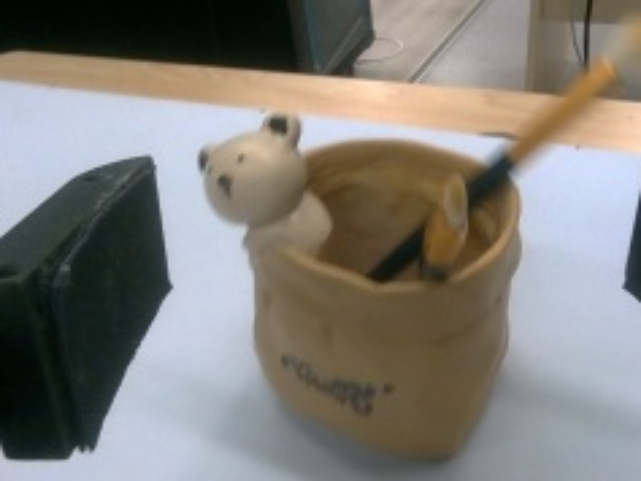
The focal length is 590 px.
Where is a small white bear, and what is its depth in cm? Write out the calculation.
Pixel: (255, 171)
Edge pixels: (213, 208), (306, 179)
Span in pixels = √((306 − 213)² + (208 − 179)²) = 97 px
Real span ≈ 2.5 cm
Distance = focal length × real span ÷ span in pixels = 590 × 2.5 ÷ 97 = 15.2 cm
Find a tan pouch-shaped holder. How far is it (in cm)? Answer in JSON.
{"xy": [380, 352], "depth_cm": 15.4}
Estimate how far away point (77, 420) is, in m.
0.073
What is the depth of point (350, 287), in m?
0.145
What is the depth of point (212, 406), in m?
0.209
